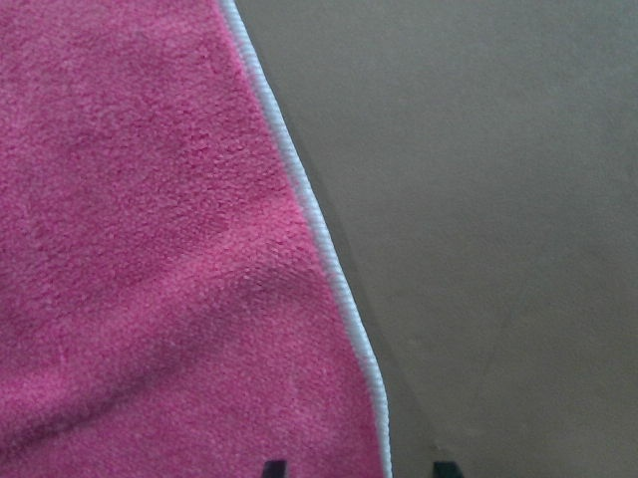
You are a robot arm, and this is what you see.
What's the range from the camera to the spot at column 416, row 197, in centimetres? 16.3 centimetres
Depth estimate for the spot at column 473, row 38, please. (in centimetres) 16.3 centimetres
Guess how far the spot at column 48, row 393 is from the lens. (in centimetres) 17.3 centimetres
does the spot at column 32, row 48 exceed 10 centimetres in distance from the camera yes
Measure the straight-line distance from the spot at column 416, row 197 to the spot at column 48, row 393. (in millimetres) 155 millimetres
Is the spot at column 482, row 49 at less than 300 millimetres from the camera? yes
